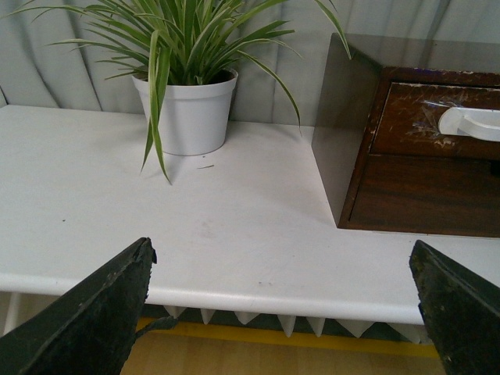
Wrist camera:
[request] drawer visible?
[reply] Yes.
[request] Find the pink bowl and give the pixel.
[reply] Pink bowl not found.
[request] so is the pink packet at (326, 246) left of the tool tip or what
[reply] No pink packet in view.
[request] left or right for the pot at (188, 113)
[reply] Left.
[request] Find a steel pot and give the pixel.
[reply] Not found.
